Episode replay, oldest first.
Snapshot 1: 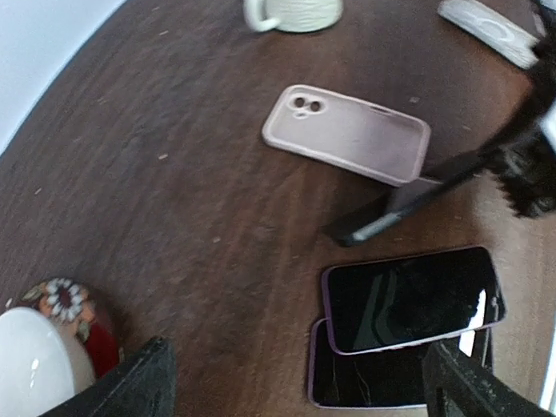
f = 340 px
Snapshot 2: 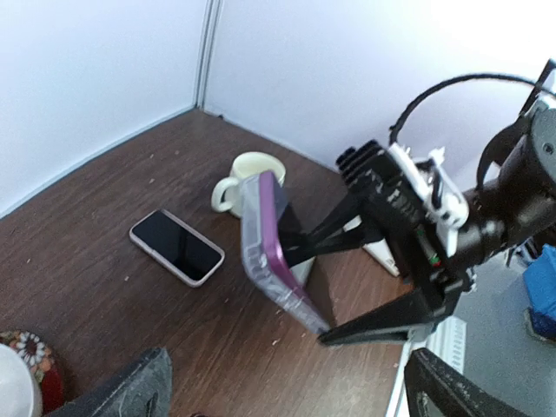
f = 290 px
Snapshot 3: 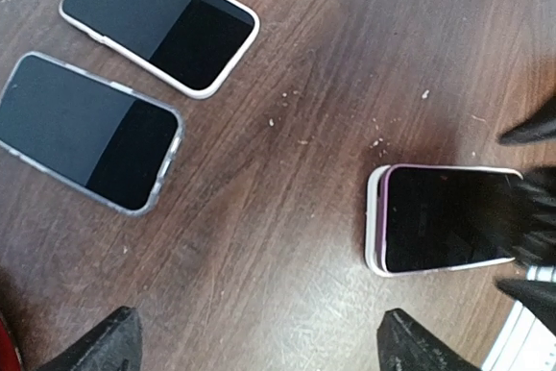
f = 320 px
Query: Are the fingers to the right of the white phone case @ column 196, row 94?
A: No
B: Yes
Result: B
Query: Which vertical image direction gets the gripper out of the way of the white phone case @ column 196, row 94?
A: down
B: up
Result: A
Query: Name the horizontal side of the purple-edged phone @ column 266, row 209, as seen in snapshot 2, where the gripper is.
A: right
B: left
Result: A
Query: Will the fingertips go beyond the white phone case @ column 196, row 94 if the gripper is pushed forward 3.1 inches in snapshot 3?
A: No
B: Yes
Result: A
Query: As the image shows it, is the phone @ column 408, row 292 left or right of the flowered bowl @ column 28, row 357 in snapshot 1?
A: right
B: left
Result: A
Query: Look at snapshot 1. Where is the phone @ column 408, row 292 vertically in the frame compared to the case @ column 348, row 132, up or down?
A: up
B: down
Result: B
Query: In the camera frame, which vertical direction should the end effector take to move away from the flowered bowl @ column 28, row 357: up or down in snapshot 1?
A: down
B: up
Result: B
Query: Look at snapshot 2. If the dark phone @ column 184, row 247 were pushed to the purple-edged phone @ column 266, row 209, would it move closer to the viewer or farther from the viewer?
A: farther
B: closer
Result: B
